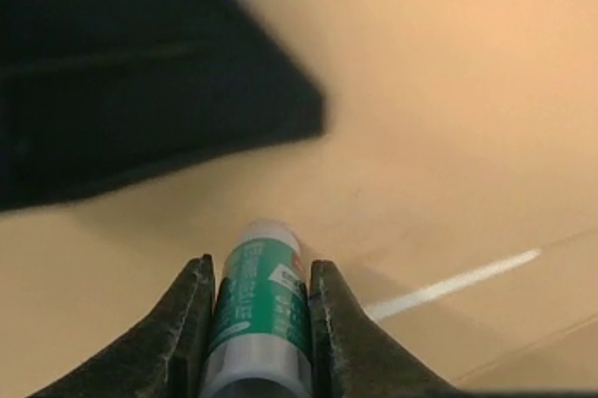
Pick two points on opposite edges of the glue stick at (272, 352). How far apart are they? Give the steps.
True size ≈ 1.6 cm
Edges: (209, 352), (310, 352)
Apparent size = 310 - 209 = 101 px
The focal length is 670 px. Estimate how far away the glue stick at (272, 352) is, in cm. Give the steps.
Distance = focal length · true size / apparent size = 670 · 1.6 / 101 = 10.6 cm
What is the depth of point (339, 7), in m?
0.164
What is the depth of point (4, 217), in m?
0.181
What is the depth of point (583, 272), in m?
0.164
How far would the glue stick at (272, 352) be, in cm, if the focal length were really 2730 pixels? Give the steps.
Distance = focal length · true size / apparent size = 2730 · 1.6 / 101 = 43.2 cm
